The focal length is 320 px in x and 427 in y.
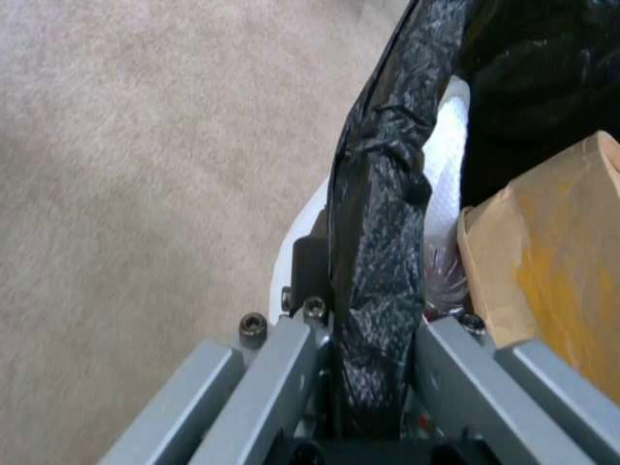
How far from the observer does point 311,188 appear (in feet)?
2.33

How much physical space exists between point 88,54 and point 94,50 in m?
0.01

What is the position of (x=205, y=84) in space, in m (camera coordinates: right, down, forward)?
(-0.220, -0.234, 0.668)

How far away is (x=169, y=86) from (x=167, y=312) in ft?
1.14

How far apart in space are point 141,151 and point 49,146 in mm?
125

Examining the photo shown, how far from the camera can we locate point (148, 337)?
1.477 feet

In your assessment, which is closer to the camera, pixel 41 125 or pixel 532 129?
pixel 532 129

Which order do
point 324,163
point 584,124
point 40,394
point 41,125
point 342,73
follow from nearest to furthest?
point 584,124
point 40,394
point 41,125
point 324,163
point 342,73

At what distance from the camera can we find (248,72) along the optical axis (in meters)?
0.74

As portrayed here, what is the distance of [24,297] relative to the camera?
0.40 meters

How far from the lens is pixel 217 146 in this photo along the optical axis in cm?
62.6

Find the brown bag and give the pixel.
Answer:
(556,252)

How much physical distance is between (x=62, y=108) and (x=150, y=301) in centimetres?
28.0

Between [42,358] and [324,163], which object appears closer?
[42,358]

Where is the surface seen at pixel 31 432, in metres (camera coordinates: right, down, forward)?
(-0.319, 0.174, 0.361)

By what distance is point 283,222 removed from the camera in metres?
0.64

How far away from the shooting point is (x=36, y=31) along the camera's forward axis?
0.53 metres

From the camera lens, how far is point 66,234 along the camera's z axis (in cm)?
44.3
